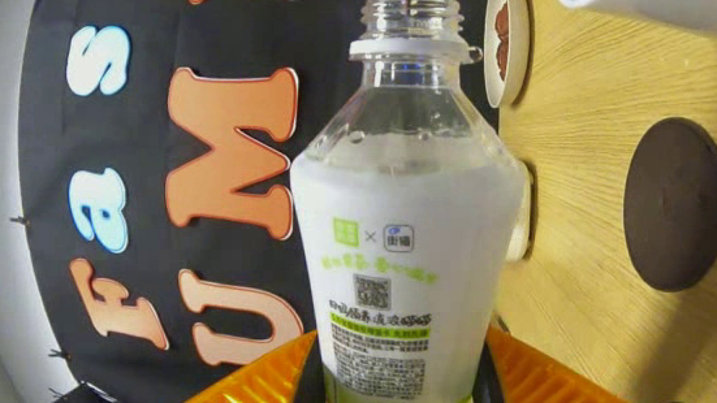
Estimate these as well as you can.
The camera depth at pixel (292, 365) is 124 millimetres.
Pixel (621, 311) is at a depth of 208 millimetres.
Pixel (279, 343) lies at roughly 866 millimetres from the camera.
The distance between the camera and pixel (246, 1) comes out to 756 millimetres.
The distance between the camera and pixel (109, 241) comes out to 940 millimetres.
